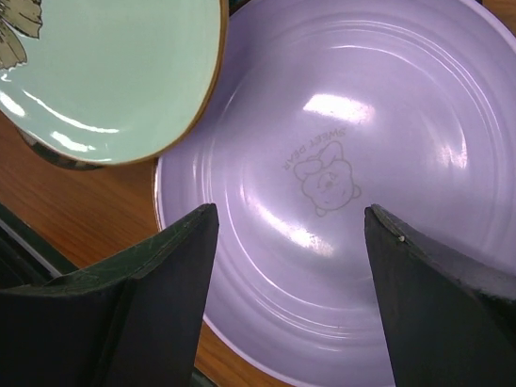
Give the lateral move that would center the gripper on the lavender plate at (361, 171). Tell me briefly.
Maybe 3.6 cm right.
